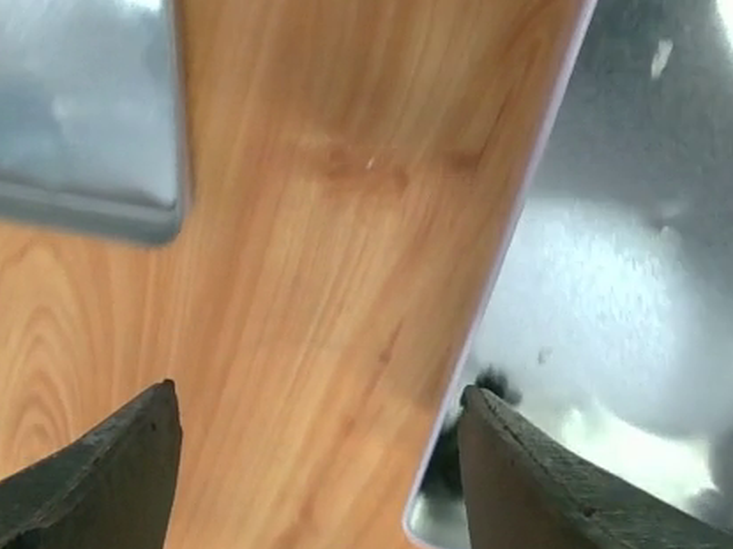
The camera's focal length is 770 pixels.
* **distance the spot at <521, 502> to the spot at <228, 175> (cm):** 15.8
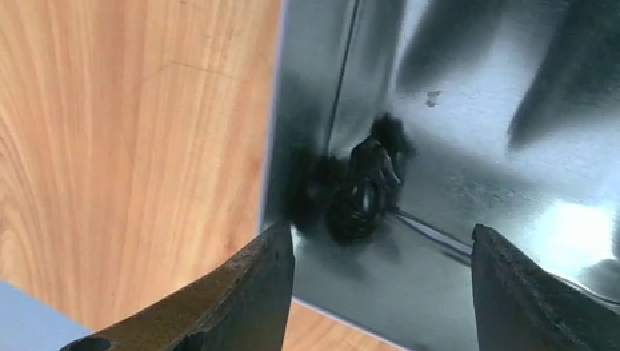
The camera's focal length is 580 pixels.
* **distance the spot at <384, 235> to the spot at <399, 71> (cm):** 5.4
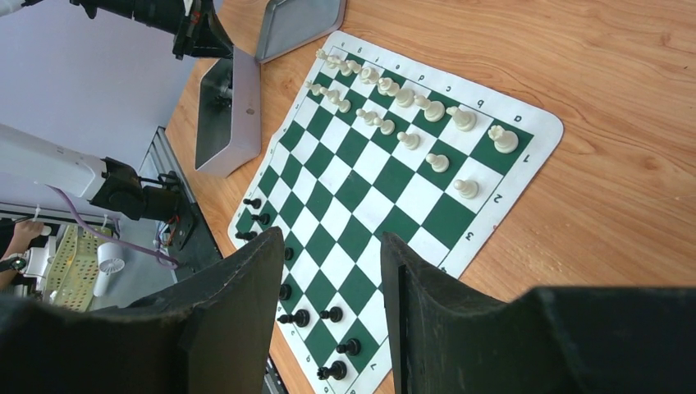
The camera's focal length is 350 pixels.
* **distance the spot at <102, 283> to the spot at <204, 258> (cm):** 47.4
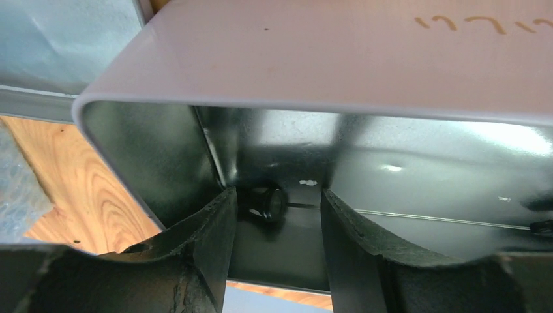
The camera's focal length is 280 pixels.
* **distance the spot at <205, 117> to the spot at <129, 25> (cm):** 4.1
